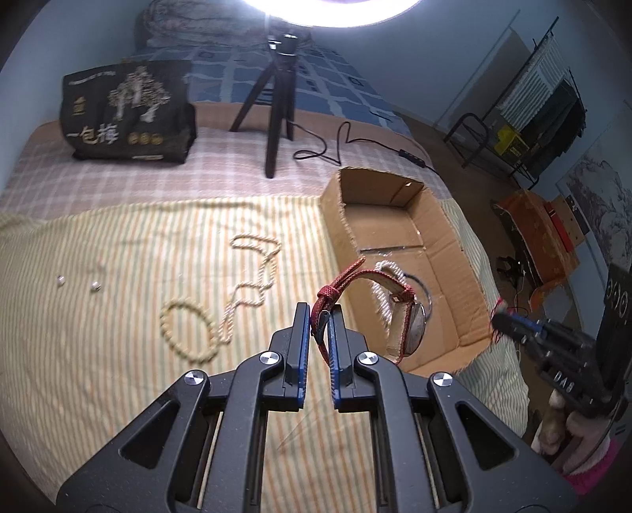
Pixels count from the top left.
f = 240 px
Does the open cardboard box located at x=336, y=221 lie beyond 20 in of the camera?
No
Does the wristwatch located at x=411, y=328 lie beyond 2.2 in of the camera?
Yes
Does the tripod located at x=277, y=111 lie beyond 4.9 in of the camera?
Yes
